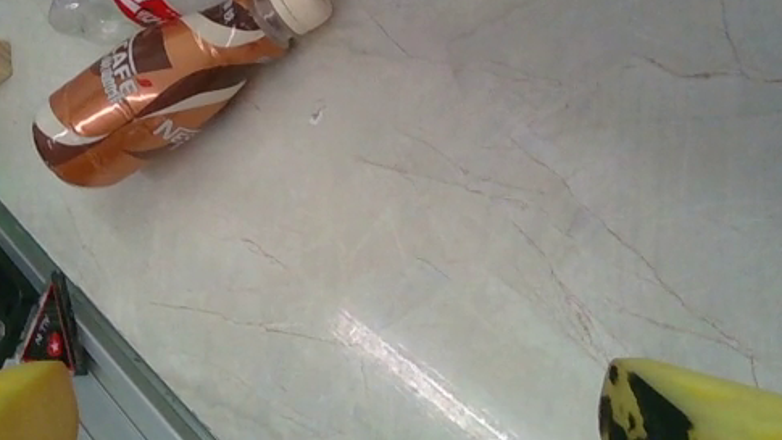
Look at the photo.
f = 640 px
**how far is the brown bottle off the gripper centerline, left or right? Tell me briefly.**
Around 8.6 cm left.

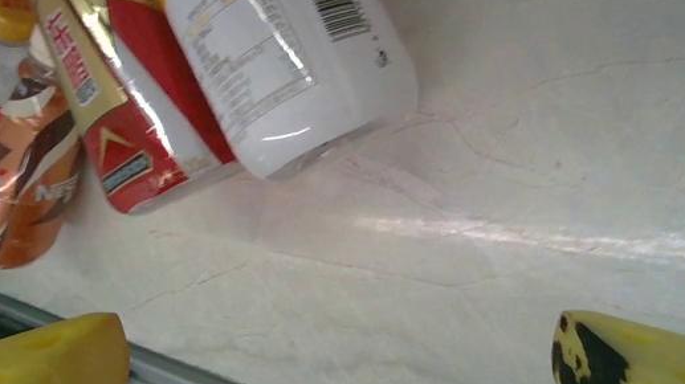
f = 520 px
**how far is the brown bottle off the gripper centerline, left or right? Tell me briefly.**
Around 17.9 cm left.

